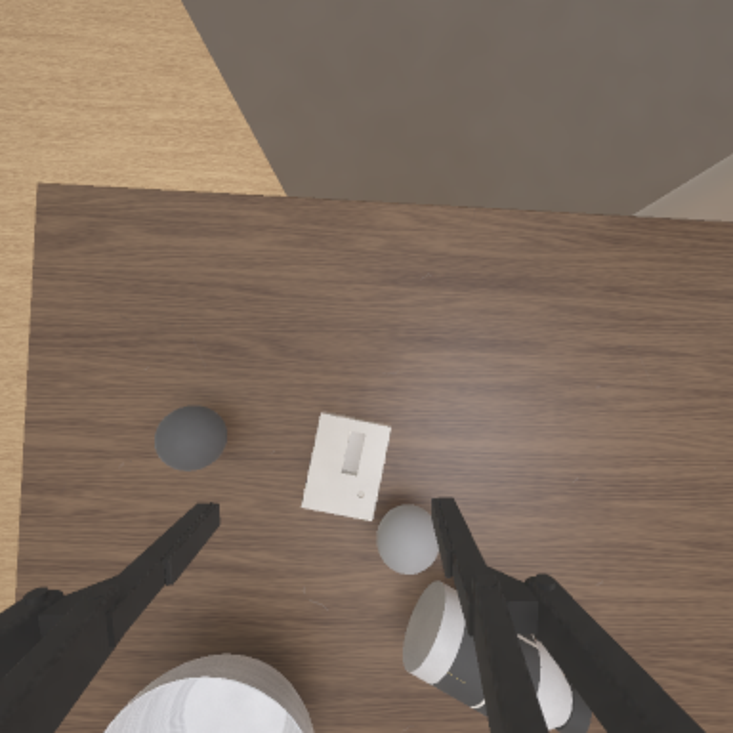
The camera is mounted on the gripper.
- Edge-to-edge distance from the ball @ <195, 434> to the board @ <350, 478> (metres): 0.058 meters
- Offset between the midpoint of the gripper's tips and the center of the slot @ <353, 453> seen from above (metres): 0.004 meters
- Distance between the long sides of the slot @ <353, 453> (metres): 0.011 meters
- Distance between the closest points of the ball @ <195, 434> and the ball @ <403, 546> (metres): 0.117 meters
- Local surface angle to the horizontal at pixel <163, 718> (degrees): 44°
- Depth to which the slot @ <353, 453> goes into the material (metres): 0.008 meters
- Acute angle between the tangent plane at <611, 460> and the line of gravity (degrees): 90°
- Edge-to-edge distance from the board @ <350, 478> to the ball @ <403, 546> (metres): 0.006 meters
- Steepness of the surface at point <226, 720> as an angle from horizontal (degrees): 0°
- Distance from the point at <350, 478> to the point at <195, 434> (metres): 0.104 meters
